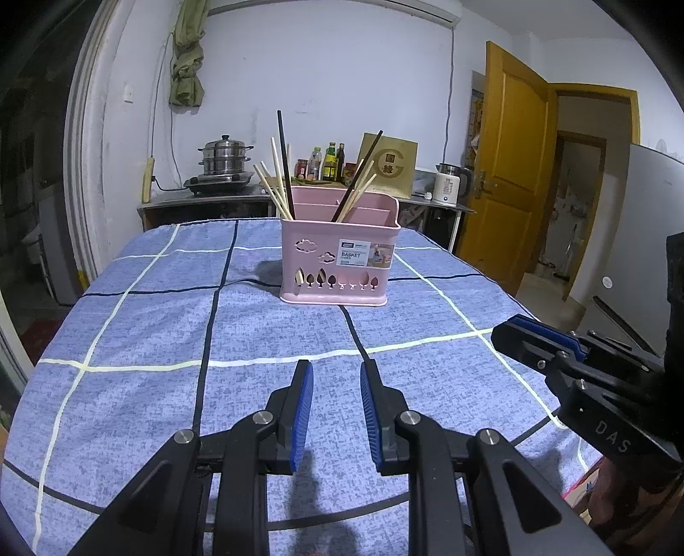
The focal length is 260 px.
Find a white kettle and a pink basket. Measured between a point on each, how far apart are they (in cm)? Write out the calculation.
White kettle: pixel (447, 182), depth ≈ 124.9 cm
Pink basket: pixel (343, 261), depth ≈ 32.4 cm
Gap across the image ≈ 83.6 cm
Depth gap = 124.9 − 32.4 = 92.5 cm
Total distance = √(gap across the image² + depth gap²) = √(83.6² + 92.5²) = 124.7 cm
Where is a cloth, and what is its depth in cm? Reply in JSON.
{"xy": [461, 385], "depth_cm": 23.9}
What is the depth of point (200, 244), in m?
0.485
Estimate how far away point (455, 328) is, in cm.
32.3
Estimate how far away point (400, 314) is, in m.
0.336
